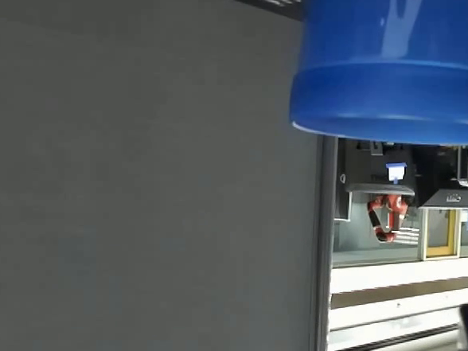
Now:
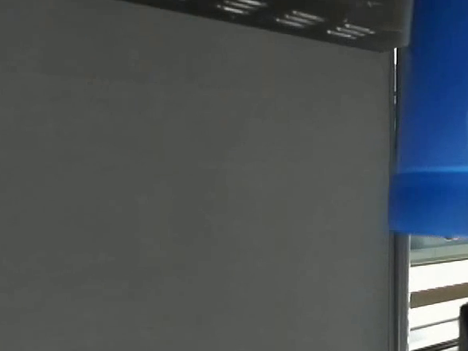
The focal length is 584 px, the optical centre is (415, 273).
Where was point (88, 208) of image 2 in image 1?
[11, 150]
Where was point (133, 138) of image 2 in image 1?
[60, 86]
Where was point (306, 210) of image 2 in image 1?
[232, 175]
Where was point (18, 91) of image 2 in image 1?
out of view
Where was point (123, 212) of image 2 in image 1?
[47, 157]
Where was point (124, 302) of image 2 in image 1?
[44, 245]
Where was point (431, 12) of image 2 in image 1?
out of view
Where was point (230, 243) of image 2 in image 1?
[155, 199]
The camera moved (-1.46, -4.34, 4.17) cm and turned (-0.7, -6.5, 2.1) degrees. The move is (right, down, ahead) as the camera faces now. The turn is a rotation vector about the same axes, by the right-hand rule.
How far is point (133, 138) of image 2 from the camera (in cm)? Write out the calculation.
Same point in image 1: (60, 86)
Lens distortion: small
Corrected for the turn = (60, 86) rotated by (0.7, 6.5, -2.1) degrees = (138, 101)
Disparity in y = 101 - 138 = -37 px
Pixels from centre = 101 - 273 = -172 px
Depth = (focal length * move down - pixels from centre * move ahead) / disparity = (584 * (-4.34) - (-172) * 4.17) / (-37) = (-2534.56 - (-717.24)) / (-37) = -1817.32 / (-37) = 49.1 cm
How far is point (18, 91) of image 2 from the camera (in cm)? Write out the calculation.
Same point in image 1: out of view, so can't triangulate
Depth ≈ 42.0 cm
